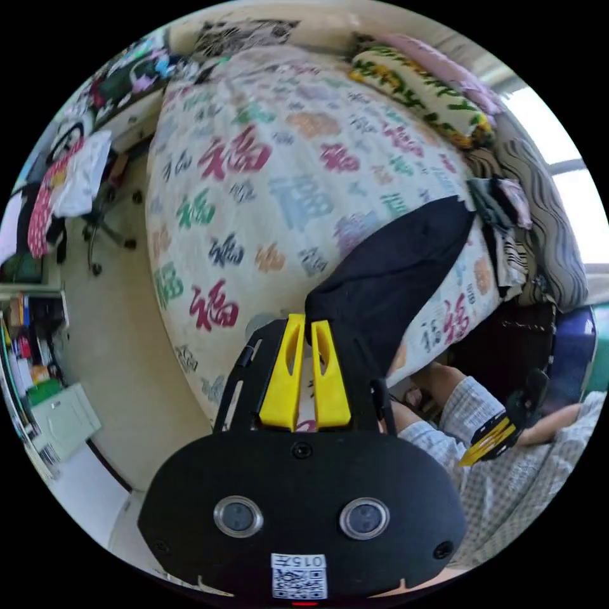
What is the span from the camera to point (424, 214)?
0.387 meters

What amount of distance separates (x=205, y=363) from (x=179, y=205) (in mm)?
344

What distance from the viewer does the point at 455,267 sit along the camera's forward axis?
0.419 meters

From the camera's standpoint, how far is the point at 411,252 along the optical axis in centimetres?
37.5

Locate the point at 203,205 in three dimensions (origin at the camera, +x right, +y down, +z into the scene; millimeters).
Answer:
(-215, -221, 300)

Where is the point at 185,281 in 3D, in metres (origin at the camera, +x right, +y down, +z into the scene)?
(-0.237, -0.056, 0.302)

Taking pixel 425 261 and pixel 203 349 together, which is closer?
pixel 203 349

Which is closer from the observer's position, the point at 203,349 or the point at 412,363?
the point at 203,349

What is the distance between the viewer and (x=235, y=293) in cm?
32.2

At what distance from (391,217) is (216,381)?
542 mm

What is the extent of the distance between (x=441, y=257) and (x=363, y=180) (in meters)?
0.293

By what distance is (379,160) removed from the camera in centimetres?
36.6

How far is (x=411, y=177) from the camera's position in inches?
15.15

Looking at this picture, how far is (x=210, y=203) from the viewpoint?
0.302m

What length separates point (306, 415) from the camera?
33.5 centimetres

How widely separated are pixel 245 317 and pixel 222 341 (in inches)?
2.57

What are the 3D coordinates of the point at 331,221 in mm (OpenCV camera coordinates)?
(55, -190, 349)

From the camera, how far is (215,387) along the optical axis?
314 mm

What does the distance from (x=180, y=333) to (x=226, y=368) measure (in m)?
0.118

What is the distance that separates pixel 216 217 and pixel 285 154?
0.227 metres
